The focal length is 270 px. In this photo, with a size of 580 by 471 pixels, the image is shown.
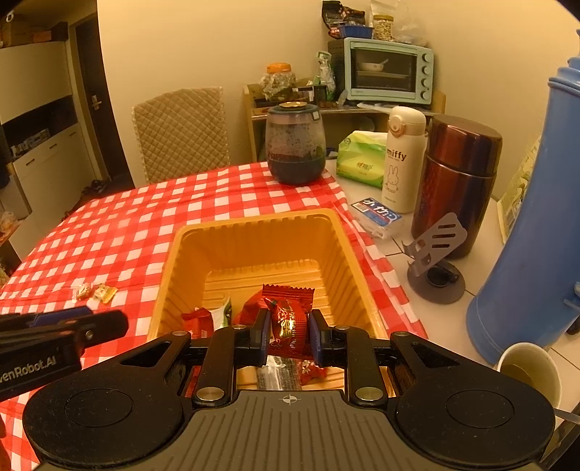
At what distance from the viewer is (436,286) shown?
0.32 metres

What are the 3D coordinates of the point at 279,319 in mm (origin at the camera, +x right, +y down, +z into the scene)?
(-5, 35, 134)

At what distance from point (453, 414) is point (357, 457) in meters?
0.03

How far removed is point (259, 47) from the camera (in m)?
1.05

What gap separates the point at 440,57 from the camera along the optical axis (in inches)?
33.74

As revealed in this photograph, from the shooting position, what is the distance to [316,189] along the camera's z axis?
530 millimetres

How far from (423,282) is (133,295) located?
1.335 feet

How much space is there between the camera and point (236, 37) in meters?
1.00

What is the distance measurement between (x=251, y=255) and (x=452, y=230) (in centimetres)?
26.4

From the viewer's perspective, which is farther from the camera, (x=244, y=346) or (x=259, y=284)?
(x=259, y=284)

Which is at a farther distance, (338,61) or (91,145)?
(91,145)

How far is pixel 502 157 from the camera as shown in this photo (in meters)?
0.74

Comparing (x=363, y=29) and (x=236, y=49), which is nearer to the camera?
(x=363, y=29)

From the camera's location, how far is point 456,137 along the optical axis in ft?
0.90

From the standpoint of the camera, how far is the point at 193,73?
1080 mm

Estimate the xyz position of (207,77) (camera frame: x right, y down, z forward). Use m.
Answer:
(-0.406, -0.859, 1.107)

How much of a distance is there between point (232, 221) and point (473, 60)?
111.3 centimetres

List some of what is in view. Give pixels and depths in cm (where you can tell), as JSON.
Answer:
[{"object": "blue jug", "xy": [536, 236]}, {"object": "grey stand", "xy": [435, 246], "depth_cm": 29.7}, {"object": "red wrapped snack", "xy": [288, 319], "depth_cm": 13.4}, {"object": "brown thermos", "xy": [460, 180], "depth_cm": 29.4}, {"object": "orange plastic tray", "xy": [253, 221], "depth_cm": 34.8}, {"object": "white bottle", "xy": [402, 159], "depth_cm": 39.7}]
